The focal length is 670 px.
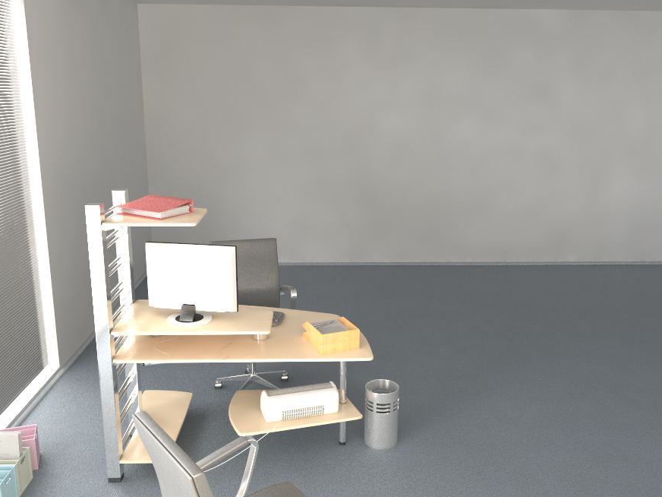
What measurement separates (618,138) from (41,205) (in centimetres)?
639

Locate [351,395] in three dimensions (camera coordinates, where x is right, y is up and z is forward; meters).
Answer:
(0.15, -1.05, 4.81)

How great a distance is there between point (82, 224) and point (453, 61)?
448cm

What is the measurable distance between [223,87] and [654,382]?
5.35m

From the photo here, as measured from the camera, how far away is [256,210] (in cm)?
806

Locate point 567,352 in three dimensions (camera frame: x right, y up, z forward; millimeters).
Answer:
(1976, -866, 5594)

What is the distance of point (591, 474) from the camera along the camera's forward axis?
384 centimetres

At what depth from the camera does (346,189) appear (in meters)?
8.02

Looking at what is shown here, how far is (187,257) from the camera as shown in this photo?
12.1 ft

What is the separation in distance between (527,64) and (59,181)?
17.3ft

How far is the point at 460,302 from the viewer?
684 cm

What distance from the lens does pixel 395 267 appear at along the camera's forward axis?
8115mm

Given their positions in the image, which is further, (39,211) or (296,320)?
(39,211)

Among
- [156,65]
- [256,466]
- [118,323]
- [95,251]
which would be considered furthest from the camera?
[156,65]

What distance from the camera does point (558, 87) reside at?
25.6ft

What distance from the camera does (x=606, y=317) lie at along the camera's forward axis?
21.1ft

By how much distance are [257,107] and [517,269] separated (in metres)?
3.63

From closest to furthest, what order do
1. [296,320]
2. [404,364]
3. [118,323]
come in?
1. [118,323]
2. [296,320]
3. [404,364]

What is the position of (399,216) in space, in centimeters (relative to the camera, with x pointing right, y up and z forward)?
(83, 39, 812)

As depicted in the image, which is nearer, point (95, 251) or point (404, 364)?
point (95, 251)

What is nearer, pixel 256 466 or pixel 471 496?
pixel 471 496

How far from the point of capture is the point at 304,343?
3.83m

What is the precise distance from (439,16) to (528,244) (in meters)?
2.91
